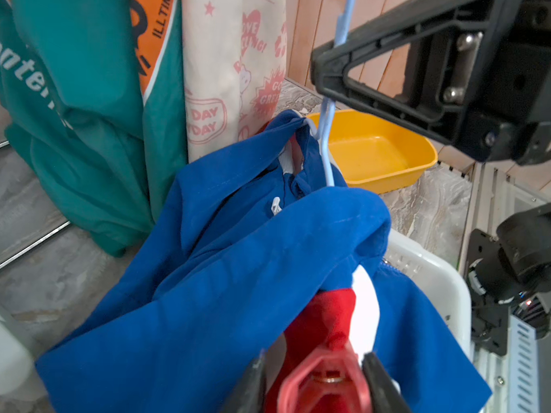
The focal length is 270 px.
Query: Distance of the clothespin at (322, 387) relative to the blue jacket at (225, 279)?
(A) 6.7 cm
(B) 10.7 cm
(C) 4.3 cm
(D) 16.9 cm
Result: (A)
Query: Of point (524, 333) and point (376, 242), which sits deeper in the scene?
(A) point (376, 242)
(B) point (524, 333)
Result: (B)
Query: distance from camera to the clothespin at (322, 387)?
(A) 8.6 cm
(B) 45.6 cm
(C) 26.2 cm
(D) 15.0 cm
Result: (A)
